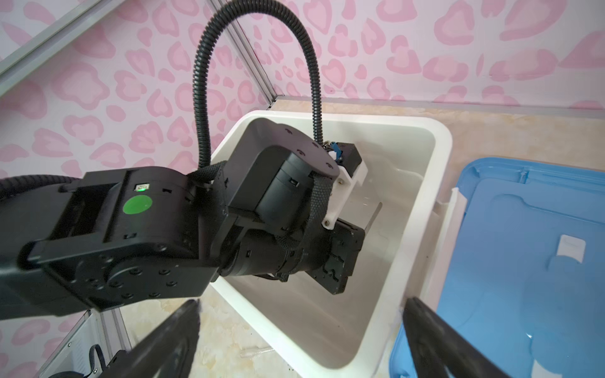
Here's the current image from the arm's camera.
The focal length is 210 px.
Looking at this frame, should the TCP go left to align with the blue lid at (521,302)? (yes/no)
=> no
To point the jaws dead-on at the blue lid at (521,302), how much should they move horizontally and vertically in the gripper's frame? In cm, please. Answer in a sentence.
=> The in-plane displacement from the gripper axis to the blue lid at (521,302) amounts to 25 centimeters right and 12 centimeters down.
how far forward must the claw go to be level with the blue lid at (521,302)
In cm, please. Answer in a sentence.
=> The blue lid at (521,302) lies ahead of the gripper tips, along the gripper axis, by 9 centimeters.
